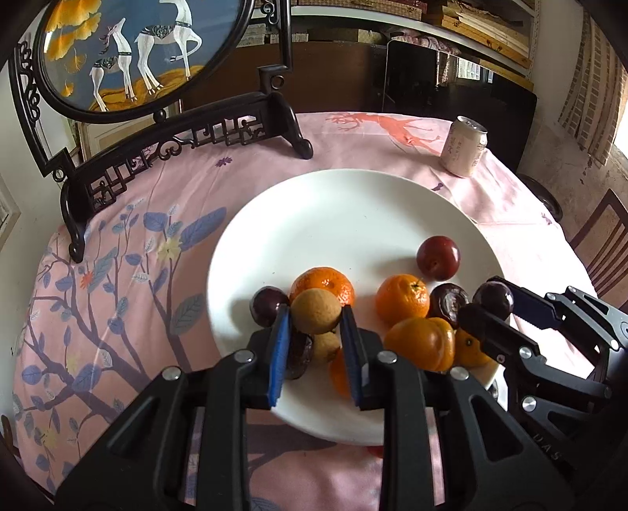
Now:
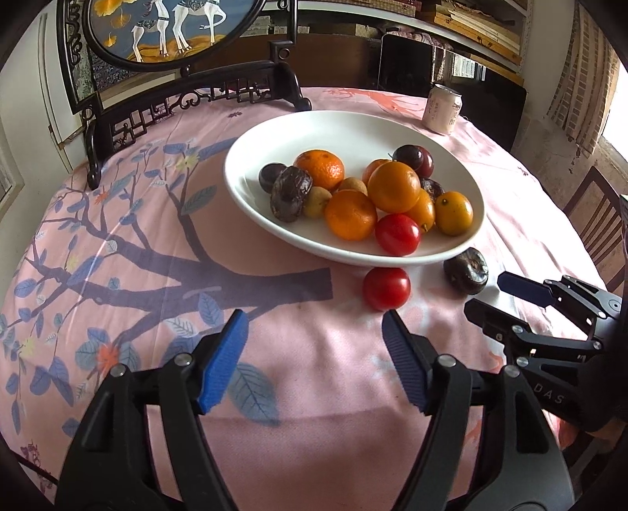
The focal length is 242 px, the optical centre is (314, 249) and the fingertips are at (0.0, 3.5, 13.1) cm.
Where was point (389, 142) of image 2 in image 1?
[407, 212]
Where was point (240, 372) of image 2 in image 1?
[255, 503]
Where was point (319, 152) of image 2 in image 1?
[322, 277]
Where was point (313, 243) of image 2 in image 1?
[314, 430]
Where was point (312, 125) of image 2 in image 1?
[315, 193]
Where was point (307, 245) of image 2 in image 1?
[307, 430]
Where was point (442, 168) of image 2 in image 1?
[468, 251]
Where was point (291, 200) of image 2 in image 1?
[291, 370]
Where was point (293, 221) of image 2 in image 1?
[295, 379]
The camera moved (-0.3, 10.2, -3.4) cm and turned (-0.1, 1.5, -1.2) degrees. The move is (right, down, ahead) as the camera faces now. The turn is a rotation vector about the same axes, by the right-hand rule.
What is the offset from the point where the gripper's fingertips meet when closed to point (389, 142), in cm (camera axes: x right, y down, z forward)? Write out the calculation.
In image 1: (407, 212)
Lens distortion: too large to triangulate
Depth by eye ≈ 28.7 cm
Right of the camera ≈ 10.0 cm
Down from the camera ≈ -14.2 cm
Offset = (right, down, depth) - fingertips = (10.0, -14.2, 28.7) - (0.0, 3.5, 13.1) = (10.0, -17.7, 15.6) cm
If I closed now, would that point be between the fingertips? no
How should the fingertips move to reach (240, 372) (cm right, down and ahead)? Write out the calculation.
In image 1: (255, 503)
Lens distortion: too large to triangulate
Depth by eye ≈ 12.6 cm
Right of the camera ≈ -4.4 cm
Down from the camera ≈ 7.3 cm
Offset = (right, down, depth) - fingertips = (-4.4, 7.3, 12.6) - (0.0, 3.5, 13.1) = (-4.4, 3.8, -0.5) cm
If I closed now, would that point be between the fingertips? no
